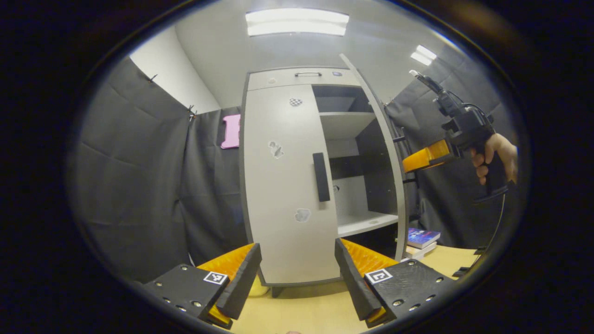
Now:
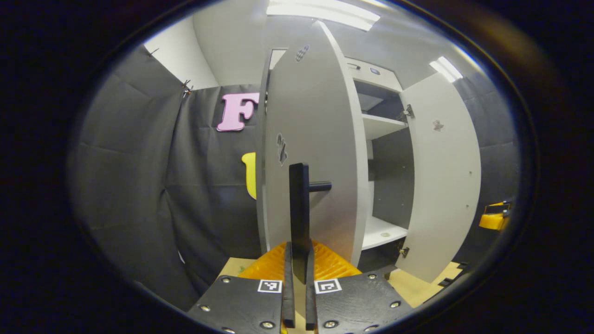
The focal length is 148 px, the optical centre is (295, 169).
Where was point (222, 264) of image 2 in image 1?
hidden
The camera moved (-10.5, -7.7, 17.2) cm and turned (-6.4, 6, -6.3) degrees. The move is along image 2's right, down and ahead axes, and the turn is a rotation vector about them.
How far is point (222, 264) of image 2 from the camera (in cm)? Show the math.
In image 1: hidden, so can't triangulate
Depth ≈ 69.8 cm
